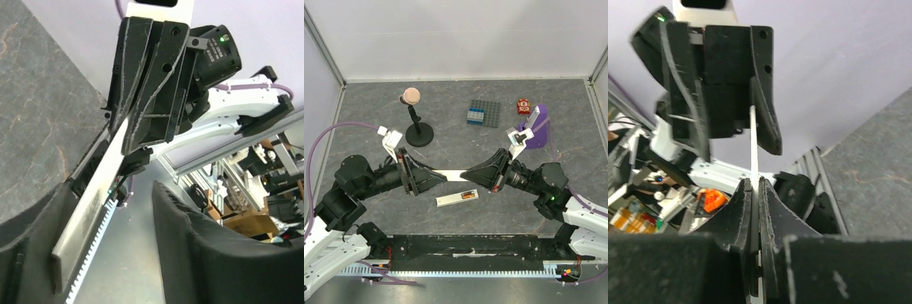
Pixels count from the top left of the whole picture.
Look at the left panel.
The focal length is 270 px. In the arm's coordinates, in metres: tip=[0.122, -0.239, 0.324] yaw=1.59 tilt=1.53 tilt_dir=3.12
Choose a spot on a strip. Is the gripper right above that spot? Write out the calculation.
Strip: at (94, 203)
Going straight down, the gripper lands at: (107, 189)
Gap right in the picture: about -0.009 m
Gap up in the picture: about -0.012 m
Picture right, in the arm's axes = (cos(yaw), sin(yaw)) = (cos(1.59), sin(1.59)) = (-0.019, 1.000)
Picture up, in the arm's axes = (-sin(yaw), cos(yaw)) = (-1.000, -0.019)
Move = gap right * picture right + gap up * picture up = -0.009 * (-0.019, 1.000) + (-0.012) * (-1.000, -0.019) = (0.012, -0.009) m
Target = tip + move = (0.122, -0.239) + (0.012, -0.009) = (0.134, -0.248) m
Distance to move = sqrt(0.012^2 + (-0.009)^2) = 0.015 m
Lined up (within 0.02 m)? 0.015 < 0.02, so yes
